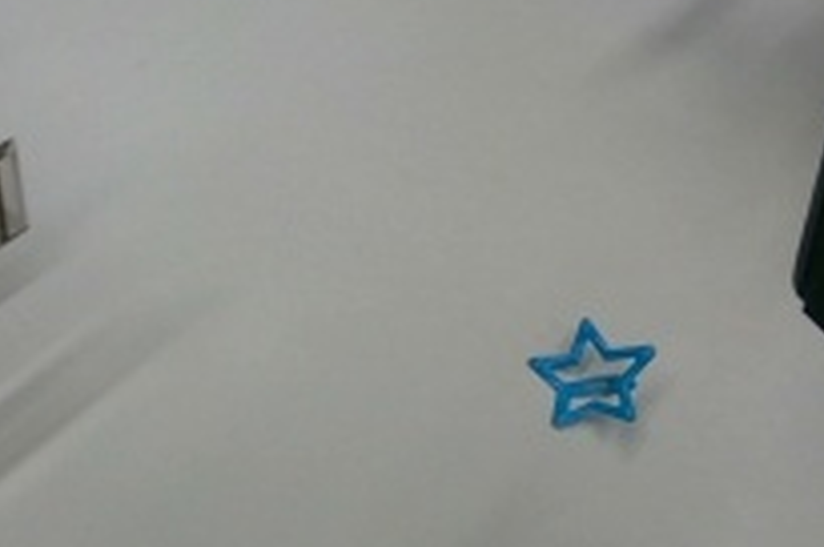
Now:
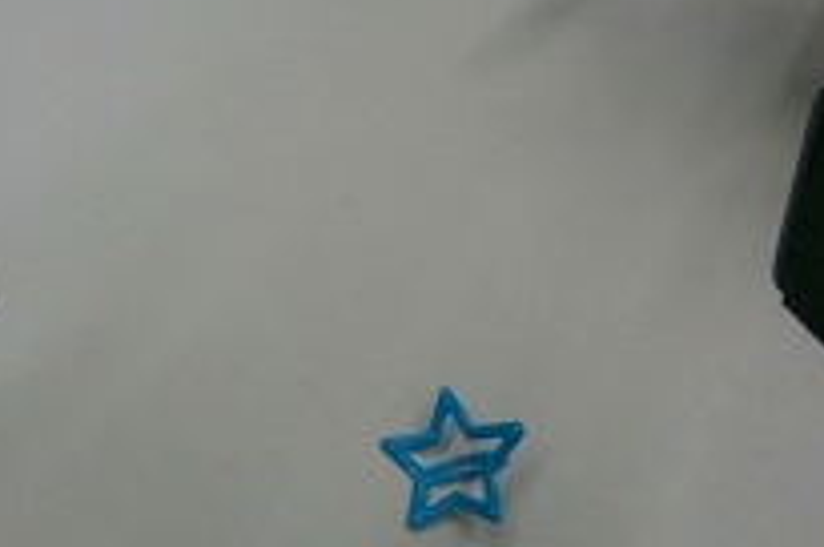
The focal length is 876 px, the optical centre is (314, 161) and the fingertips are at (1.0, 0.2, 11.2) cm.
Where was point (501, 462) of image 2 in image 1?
[632, 380]
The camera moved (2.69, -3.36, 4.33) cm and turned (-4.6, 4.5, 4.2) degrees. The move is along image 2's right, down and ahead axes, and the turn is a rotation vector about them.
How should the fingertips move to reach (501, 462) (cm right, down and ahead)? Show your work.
Match in image 1: (632, 380)
Lens distortion: small
With the camera's turn undone = (632, 380) rotated by (4.6, -4.5, -4.2) degrees = (564, 282)
Parallax in y = 282 - 462 = -180 px
Pixels from centre = 282 - 161 = 121 px
Depth = (focal length · move down - pixels from centre · move ahead) / parallax = (876 · (-3.36) - 121 · 4.33) / (-180) = (-2943.36 - 523.93) / (-180) = -3467.29 / (-180) = 19.3 cm
Right of the camera = (x - centre x) · depth / focal length = (501 - 314) · 19.3 / 876 = 4.1 cm
Down from the camera = (y - centre y) · depth / focal length = (462 - 161) · 19.3 / 876 = 6.6 cm
Offset = (right, down, depth) - fingertips = (4.1, 6.6, 19.3) - (1.0, 0.2, 11.2) = (3.1, 6.4, 8.1) cm
Between the fingers? no
